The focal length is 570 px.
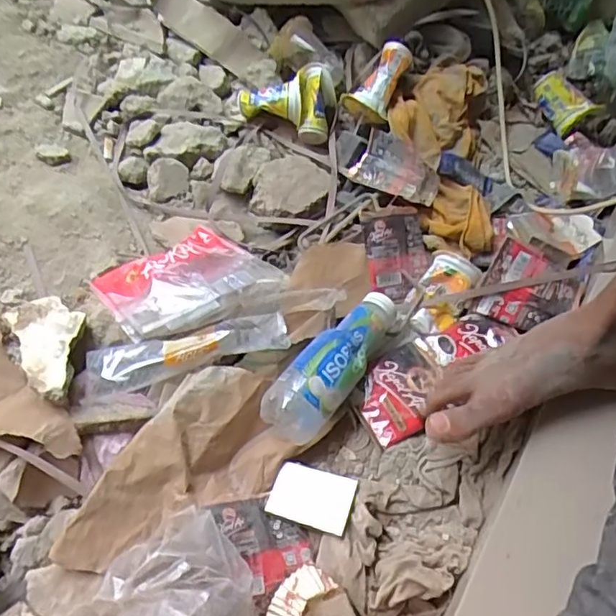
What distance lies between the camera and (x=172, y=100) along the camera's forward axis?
74.7 cm

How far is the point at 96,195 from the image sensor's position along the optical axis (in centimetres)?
66.6

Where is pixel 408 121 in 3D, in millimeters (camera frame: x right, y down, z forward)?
(128, -237, 721)

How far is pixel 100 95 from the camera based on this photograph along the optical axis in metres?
0.739

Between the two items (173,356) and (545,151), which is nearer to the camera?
(173,356)

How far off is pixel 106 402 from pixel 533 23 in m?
0.834

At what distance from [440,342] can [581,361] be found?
16.8 cm

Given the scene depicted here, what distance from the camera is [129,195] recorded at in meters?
0.682

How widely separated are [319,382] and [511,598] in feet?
0.762

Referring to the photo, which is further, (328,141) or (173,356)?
(328,141)

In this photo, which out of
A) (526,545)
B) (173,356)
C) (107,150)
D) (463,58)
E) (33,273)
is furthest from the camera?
(463,58)

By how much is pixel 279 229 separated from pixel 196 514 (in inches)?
13.93

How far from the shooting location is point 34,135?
27.64 inches

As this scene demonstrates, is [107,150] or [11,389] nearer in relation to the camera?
[11,389]

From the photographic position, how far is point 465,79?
30.87 inches

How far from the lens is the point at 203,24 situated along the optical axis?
0.762 m

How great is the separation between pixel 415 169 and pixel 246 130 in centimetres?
22.9

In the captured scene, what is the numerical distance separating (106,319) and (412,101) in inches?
18.23

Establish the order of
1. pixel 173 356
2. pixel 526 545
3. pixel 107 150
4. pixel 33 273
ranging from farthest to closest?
pixel 107 150 > pixel 33 273 > pixel 173 356 > pixel 526 545

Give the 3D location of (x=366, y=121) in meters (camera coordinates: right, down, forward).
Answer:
(0.078, -0.249, 0.762)

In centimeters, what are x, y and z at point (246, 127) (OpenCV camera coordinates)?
(-8.1, -24.0, 75.8)

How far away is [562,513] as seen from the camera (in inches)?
19.36

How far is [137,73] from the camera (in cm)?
75.9
